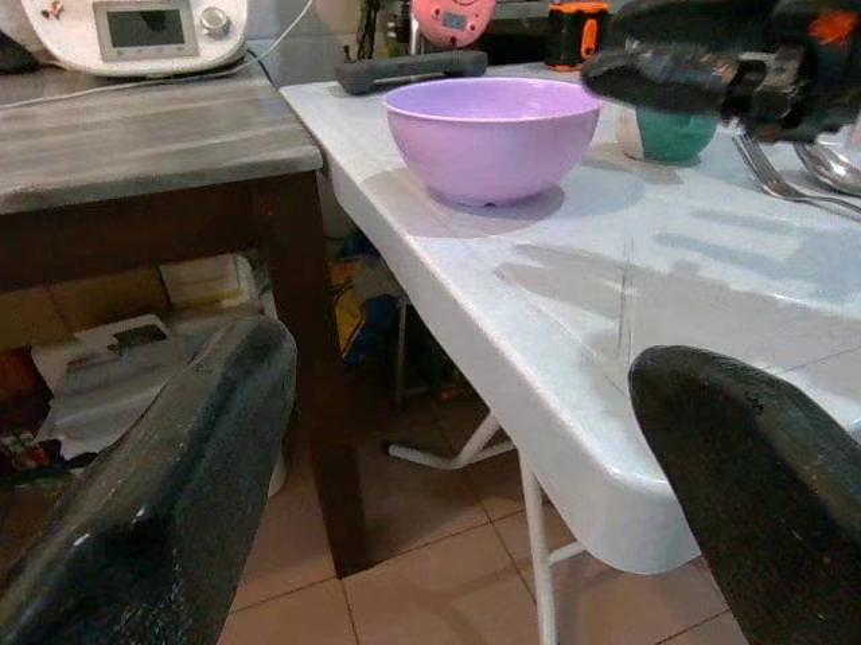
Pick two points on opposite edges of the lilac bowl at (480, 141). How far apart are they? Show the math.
True size ≈ 12.0 cm
Edge pixels: (396, 141), (591, 141)
Size in the image = 591 - 396 = 195 px
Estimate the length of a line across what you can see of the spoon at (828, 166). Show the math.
True size ≈ 2.3 cm
Edge pixels: (821, 182), (836, 152)
Size in the image = √((836 - 821)² + (182 - 152)²) = 34 px
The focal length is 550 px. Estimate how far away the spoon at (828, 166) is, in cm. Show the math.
Depth = focal length · true size / size in the image = 550 · 2.3 / 34 = 37.2 cm
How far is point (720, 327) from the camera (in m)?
0.243
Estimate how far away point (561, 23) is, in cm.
77.7
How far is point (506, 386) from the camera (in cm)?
23.6
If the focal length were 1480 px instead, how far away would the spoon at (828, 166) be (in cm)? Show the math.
Depth = focal length · true size / size in the image = 1480 · 2.3 / 34 = 100.1 cm
